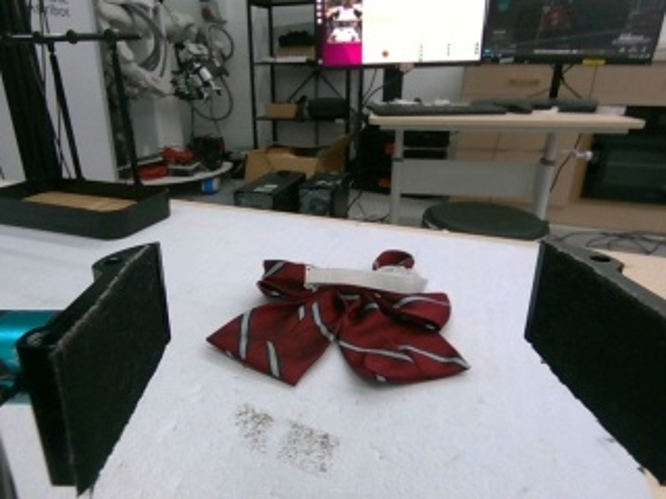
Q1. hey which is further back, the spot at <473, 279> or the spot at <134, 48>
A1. the spot at <134, 48>

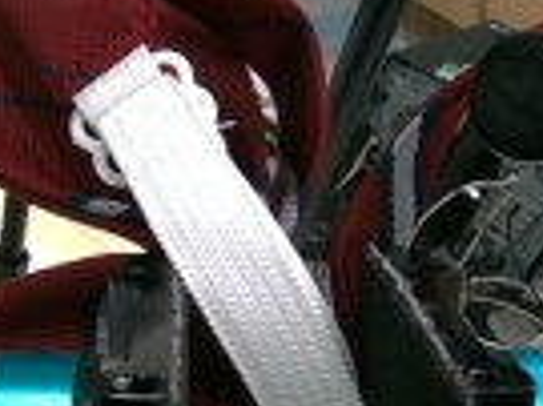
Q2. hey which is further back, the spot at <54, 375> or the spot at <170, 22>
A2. the spot at <170, 22>

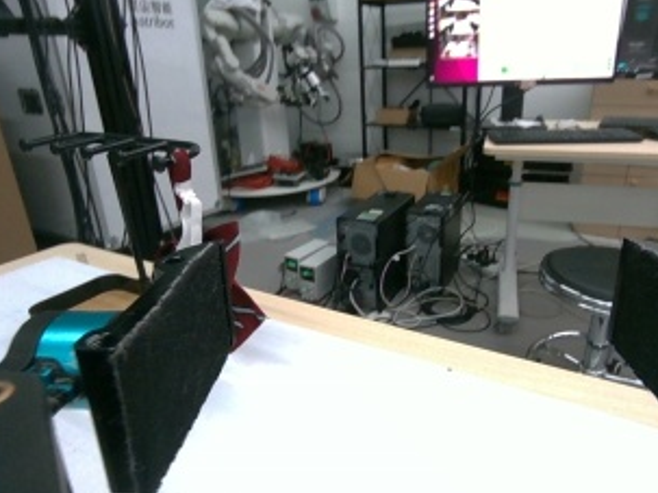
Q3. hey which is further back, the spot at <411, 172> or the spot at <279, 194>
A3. the spot at <279, 194>

